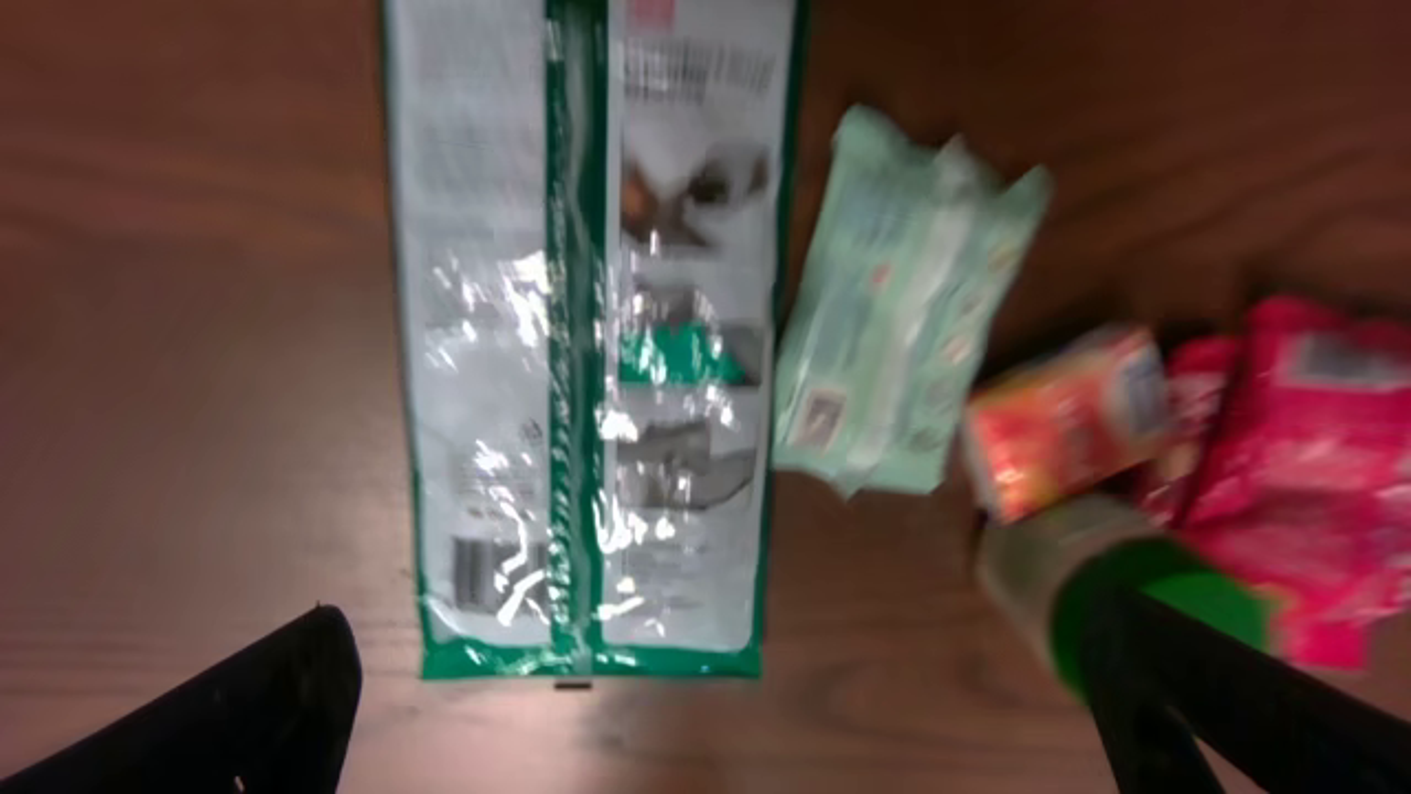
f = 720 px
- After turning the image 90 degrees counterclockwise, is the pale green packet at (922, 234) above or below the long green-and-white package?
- above
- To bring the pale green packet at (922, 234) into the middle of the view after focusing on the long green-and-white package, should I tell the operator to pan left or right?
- right
